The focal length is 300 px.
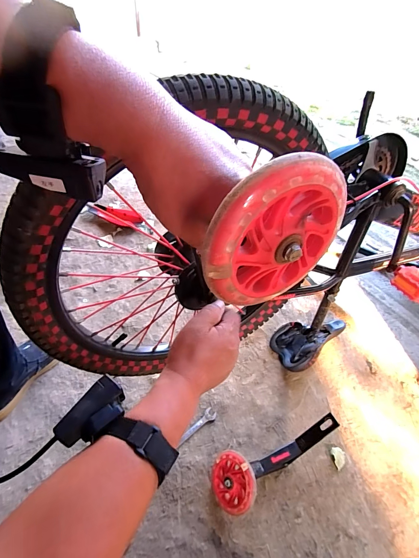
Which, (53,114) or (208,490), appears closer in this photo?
(53,114)

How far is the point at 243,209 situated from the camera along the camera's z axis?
0.16 meters

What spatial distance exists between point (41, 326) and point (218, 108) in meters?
0.34

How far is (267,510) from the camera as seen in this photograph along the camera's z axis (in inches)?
24.36

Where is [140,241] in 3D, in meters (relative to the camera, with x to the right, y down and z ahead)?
(-0.268, -0.146, 1.166)

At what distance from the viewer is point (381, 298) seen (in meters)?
0.99

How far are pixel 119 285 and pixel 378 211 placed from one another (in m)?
0.78

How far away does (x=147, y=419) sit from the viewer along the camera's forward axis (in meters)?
0.29

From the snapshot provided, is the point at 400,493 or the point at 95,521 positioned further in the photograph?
the point at 400,493

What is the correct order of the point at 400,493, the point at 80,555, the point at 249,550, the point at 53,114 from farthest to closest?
the point at 400,493 → the point at 249,550 → the point at 80,555 → the point at 53,114

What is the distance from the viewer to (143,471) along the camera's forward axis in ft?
0.84

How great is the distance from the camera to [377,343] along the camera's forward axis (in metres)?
0.88

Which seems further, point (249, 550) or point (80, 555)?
point (249, 550)

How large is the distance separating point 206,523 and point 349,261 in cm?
61.4

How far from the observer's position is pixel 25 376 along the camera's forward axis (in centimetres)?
69.2

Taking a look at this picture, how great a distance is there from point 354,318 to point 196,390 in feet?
2.49

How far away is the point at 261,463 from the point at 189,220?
24.47 inches

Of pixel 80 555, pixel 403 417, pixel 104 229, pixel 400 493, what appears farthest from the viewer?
pixel 104 229

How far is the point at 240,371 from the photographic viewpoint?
826 millimetres

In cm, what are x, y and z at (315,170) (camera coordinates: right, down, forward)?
(6.0, -6.2, 17.0)

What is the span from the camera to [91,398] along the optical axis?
30.2cm

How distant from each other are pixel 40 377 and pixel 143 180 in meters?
0.74

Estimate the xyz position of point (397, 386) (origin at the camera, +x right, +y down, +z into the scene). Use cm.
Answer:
(50.5, 29.0, 80.2)
